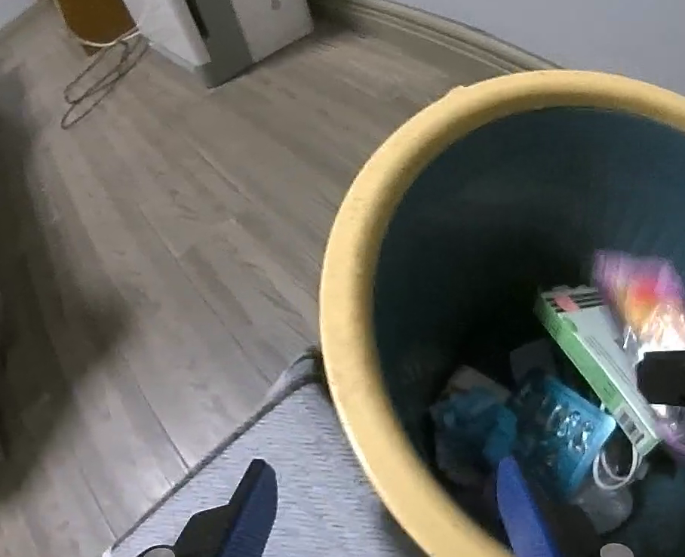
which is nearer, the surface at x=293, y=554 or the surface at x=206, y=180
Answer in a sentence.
The surface at x=293, y=554 is closest.
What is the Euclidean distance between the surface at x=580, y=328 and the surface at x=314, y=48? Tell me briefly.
Approximately 704 mm.
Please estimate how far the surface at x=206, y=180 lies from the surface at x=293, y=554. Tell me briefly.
562 mm
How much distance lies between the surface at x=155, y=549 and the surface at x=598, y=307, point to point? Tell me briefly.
Approximately 308 mm.
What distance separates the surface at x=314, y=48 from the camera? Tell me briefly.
771 mm.
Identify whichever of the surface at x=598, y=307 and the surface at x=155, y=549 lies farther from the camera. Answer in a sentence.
I think the surface at x=598, y=307.
